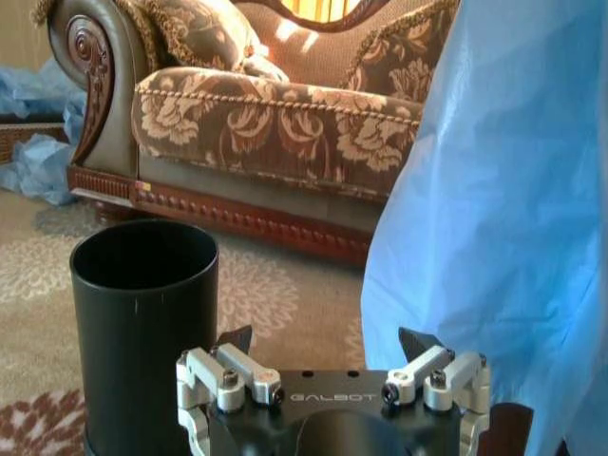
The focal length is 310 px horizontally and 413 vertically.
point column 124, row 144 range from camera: 41 inches
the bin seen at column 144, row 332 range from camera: 17 inches
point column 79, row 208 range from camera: 49 inches
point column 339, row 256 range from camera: 40 inches
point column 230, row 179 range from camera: 40 inches
